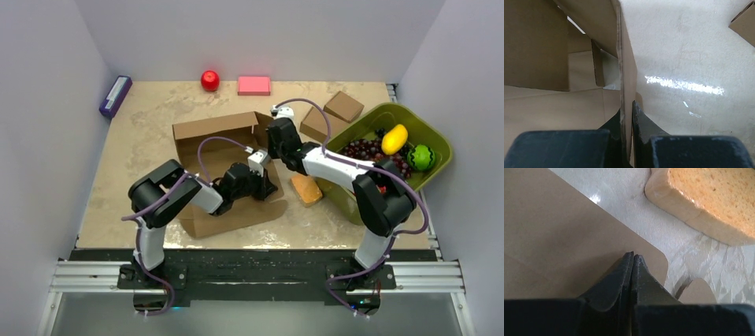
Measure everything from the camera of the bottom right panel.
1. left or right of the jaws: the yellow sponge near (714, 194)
right
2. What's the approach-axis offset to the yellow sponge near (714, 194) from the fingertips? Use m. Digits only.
0.046
